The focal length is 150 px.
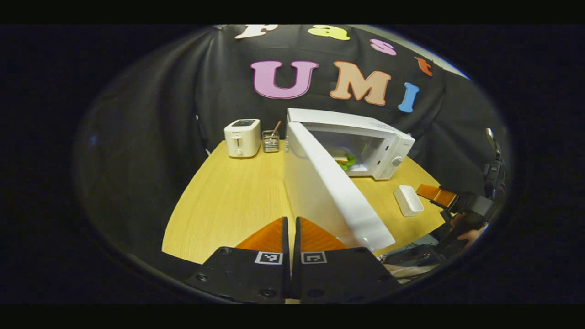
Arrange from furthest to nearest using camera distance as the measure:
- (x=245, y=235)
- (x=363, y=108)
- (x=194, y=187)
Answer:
(x=363, y=108) > (x=194, y=187) > (x=245, y=235)

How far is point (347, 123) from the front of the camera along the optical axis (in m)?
0.385

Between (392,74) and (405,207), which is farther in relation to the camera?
(392,74)

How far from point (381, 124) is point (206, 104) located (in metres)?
0.820

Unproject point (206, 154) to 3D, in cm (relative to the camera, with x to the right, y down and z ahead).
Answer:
(-54.2, -8.1, 80.3)

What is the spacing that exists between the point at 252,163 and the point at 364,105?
0.669 metres

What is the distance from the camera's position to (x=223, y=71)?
1.694 ft

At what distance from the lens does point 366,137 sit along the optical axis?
1.681ft

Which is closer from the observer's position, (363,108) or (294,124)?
(294,124)

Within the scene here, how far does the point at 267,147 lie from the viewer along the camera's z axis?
69.8 centimetres

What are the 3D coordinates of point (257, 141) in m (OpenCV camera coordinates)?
(-0.167, -0.133, 0.674)

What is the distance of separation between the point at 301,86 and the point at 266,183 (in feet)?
1.749

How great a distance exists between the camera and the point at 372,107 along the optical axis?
675 mm

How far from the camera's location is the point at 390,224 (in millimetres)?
350

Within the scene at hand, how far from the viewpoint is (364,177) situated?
0.555 m

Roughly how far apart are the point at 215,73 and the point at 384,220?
1.004 meters

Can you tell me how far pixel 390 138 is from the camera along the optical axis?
0.390 meters

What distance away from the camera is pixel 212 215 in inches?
13.63

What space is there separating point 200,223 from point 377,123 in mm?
709

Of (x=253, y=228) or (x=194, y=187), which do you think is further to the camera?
(x=194, y=187)

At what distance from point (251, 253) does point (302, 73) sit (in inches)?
29.42

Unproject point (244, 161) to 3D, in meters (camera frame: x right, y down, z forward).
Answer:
(-0.212, -0.024, 0.610)

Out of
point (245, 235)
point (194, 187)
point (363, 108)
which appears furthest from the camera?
point (363, 108)
